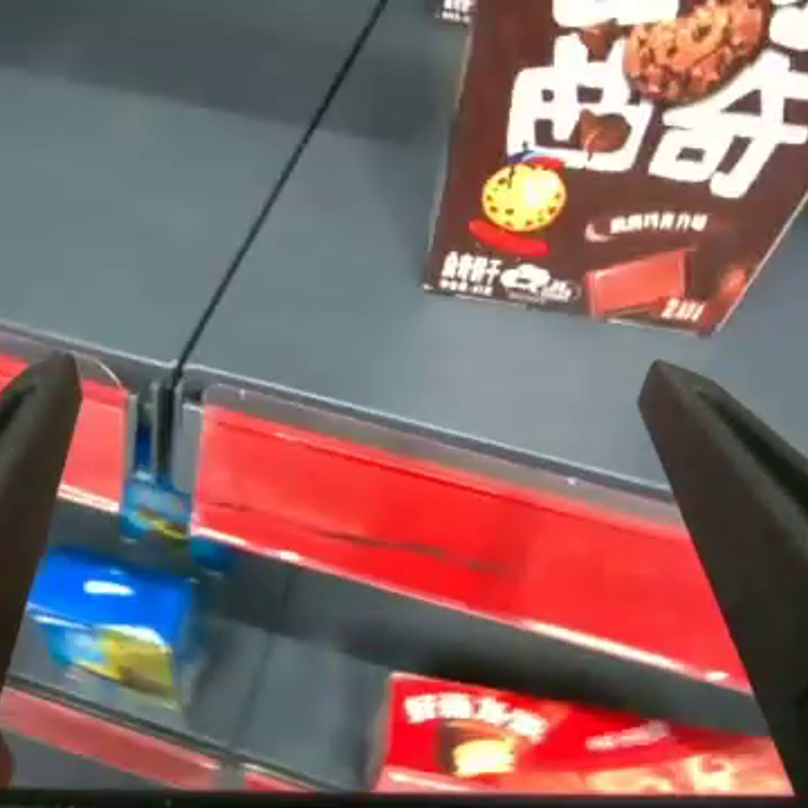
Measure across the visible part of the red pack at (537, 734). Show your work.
True span ~ 23.1 cm
Endpoints: (380, 732), (750, 737)
Span in pixels = sqrt((750 - 380)**2 + (737 - 732)**2) = 370 px
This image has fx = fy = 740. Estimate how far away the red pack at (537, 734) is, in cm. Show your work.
Distance = focal length * true span / span in pixels = 740 * 23.1 / 370 = 46.2 cm
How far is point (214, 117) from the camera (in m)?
0.294
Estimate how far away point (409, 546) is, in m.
0.217
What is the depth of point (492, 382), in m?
0.218
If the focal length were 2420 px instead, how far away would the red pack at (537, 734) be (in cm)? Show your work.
Distance = focal length * true span / span in pixels = 2420 * 23.1 / 370 = 151.1 cm
